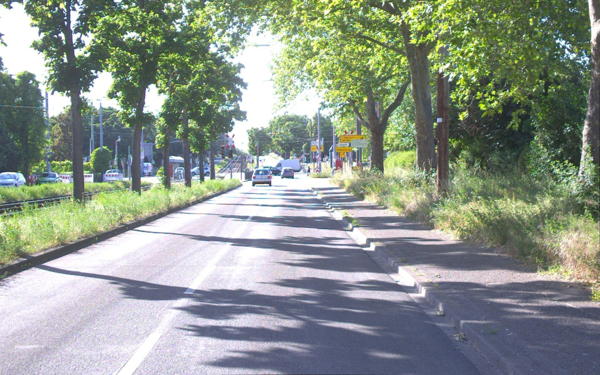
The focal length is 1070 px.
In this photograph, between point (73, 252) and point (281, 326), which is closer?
point (281, 326)

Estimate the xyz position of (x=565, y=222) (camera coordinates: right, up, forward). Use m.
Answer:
(3.56, -0.51, 14.29)

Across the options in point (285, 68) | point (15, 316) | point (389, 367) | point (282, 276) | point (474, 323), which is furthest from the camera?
point (285, 68)

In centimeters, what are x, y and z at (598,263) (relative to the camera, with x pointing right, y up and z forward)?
(324, -86, 1152)

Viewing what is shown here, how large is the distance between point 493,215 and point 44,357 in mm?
10219

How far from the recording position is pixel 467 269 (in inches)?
576

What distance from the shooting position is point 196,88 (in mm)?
46454

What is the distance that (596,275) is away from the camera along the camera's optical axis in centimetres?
1214

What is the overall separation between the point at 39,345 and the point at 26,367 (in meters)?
1.02

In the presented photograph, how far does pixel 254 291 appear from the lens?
42.2 feet

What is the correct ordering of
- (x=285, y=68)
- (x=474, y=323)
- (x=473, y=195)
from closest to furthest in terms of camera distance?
(x=474, y=323) → (x=473, y=195) → (x=285, y=68)

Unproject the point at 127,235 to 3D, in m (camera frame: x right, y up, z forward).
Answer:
(-3.70, -1.12, 23.20)

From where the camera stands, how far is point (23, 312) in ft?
36.8

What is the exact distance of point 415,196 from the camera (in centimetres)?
3205

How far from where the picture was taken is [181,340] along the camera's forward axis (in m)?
9.36

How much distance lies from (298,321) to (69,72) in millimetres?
18827

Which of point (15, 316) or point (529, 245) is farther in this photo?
point (529, 245)

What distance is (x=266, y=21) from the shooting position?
39.4 metres

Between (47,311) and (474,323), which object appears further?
(47,311)

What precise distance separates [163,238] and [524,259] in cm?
909

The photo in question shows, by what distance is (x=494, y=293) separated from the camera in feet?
39.0

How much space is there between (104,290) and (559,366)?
6.83 meters

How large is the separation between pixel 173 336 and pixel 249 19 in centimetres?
2500
